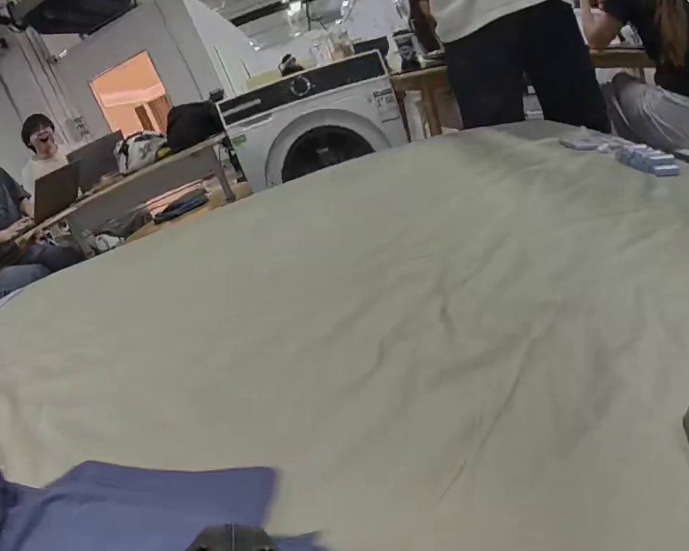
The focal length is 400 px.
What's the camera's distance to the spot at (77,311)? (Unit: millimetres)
about 622 mm
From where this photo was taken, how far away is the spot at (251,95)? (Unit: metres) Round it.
about 1.30 m
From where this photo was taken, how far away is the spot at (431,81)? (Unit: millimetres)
about 1289 mm
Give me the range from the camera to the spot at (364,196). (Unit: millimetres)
about 721 mm
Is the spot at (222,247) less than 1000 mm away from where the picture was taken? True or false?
true
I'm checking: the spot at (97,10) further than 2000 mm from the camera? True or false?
true
